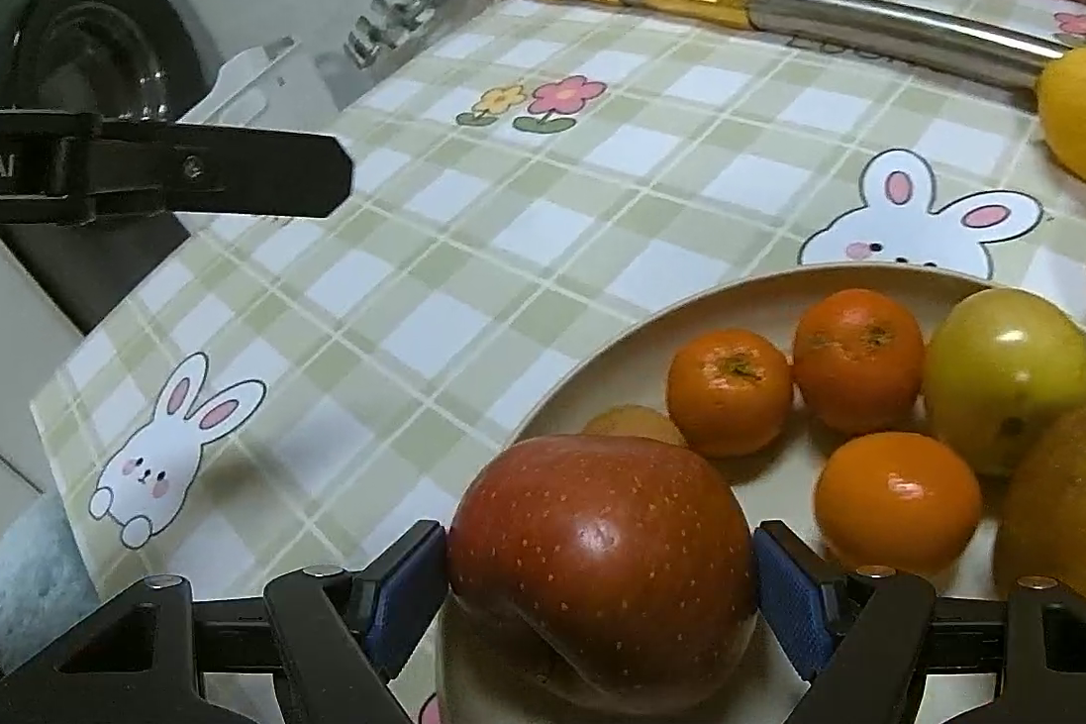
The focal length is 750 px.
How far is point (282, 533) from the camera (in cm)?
23.5
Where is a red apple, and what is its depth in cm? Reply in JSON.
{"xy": [610, 548], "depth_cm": 11.3}
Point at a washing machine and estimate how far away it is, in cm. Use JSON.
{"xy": [49, 12], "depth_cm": 86.6}
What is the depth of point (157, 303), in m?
0.360
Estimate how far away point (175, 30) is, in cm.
115.8
